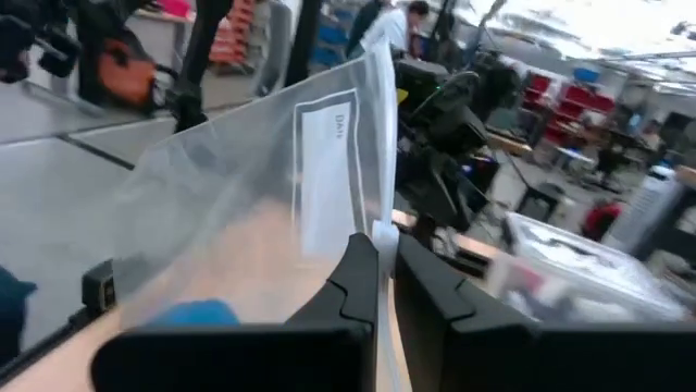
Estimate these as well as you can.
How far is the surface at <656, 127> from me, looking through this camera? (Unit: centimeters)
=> About 429.9 cm
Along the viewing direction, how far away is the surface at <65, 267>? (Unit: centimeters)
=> About 139.0 cm
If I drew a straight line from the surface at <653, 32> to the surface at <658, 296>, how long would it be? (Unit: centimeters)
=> About 512.3 cm
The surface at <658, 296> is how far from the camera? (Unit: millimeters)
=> About 555 mm
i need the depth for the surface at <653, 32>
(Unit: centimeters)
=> About 409.0 cm
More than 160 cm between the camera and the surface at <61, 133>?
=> Yes
